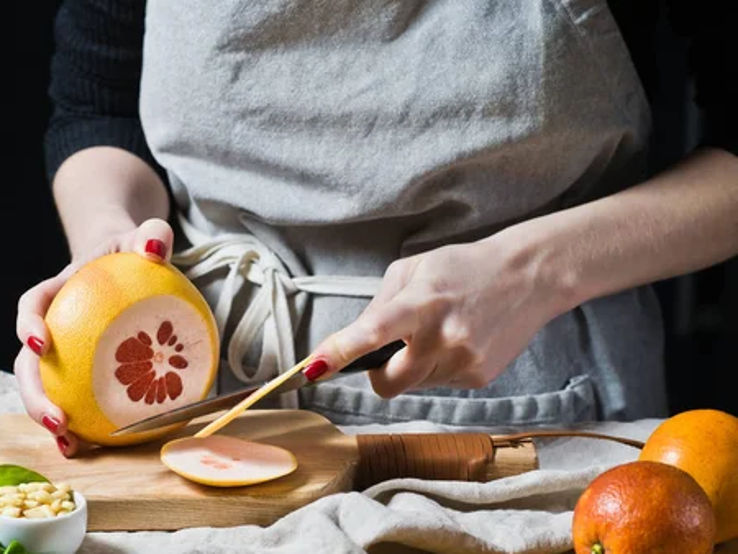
the blood orange @ (643, 530) compared to the knife, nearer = The blood orange
distance from camera to the small white bowl @ (45, 530) = 1.18 metres
the grapefruit @ (127, 346) measured width = 0.13 metres
